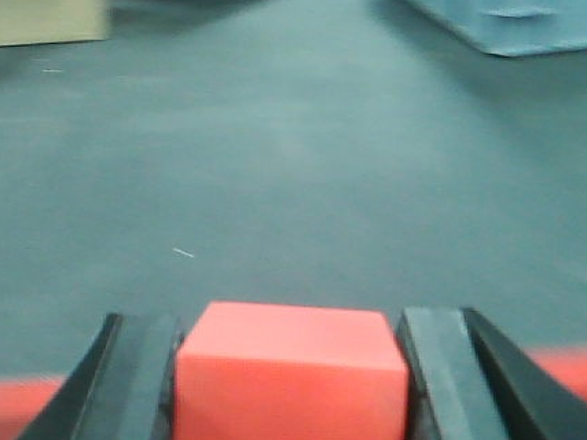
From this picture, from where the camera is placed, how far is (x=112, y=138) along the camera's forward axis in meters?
0.892

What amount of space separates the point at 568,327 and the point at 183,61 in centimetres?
80.8

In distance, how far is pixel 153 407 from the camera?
0.085 meters

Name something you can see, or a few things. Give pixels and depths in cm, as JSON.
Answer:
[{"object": "block", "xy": [289, 421], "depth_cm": 9.8}]

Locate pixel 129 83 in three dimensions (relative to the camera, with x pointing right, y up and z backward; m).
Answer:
(-0.260, 0.217, -1.063)

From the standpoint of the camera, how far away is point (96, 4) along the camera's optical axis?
115.7 cm

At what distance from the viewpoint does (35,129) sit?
926mm

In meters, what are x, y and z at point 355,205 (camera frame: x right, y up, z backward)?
(0.065, 0.015, -0.718)

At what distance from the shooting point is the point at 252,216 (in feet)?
2.326

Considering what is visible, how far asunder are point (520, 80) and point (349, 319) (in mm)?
963

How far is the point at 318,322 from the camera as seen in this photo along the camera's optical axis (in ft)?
0.363

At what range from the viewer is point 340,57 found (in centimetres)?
112.1

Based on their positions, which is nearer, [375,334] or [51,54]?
[375,334]

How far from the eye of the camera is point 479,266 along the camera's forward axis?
61.9 cm

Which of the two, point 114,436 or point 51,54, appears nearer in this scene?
point 114,436

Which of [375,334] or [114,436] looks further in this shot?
[375,334]

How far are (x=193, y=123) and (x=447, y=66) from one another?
41.6 cm

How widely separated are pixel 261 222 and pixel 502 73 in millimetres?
521
